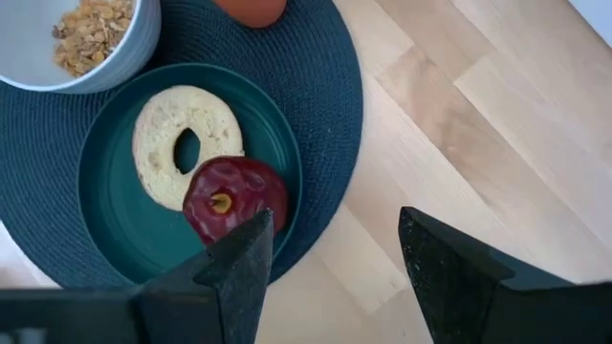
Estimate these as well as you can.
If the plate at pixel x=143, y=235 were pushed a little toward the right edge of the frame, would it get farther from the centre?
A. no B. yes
A

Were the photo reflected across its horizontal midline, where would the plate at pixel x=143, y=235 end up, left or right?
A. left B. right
A

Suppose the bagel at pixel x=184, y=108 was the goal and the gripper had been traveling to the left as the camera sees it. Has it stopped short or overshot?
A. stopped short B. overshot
A

